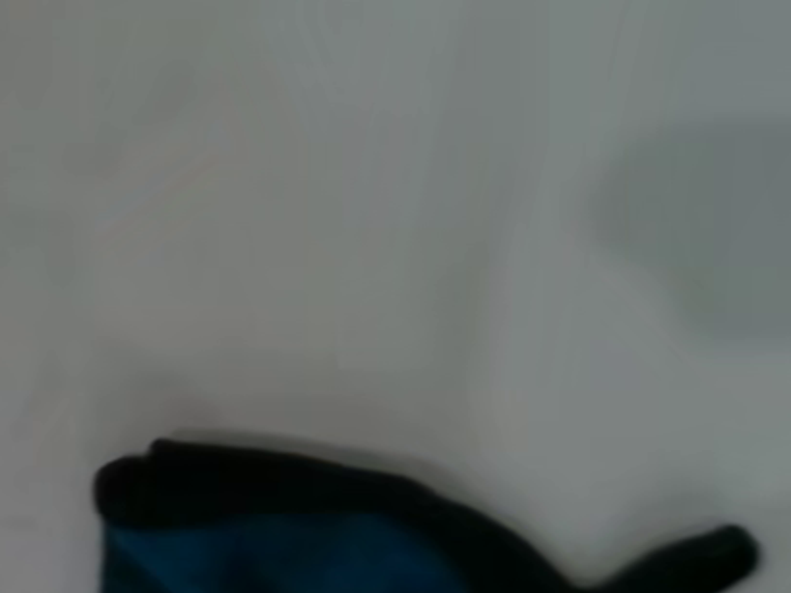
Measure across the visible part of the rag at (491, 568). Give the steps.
Physical size ≈ 14.9 cm
Opposite edges: (101, 568), (755, 568)
Size in the image = 755 − 101 = 654 px
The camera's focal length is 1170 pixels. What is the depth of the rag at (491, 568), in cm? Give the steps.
Distance = focal length × physical size / size in the image = 1170 × 14.9 / 654 = 26.7 cm
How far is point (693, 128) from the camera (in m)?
0.278
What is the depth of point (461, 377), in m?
0.274
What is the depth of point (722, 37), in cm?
27.9
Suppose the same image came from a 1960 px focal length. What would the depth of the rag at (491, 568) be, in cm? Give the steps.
Distance = focal length × physical size / size in the image = 1960 × 14.9 / 654 = 44.7 cm
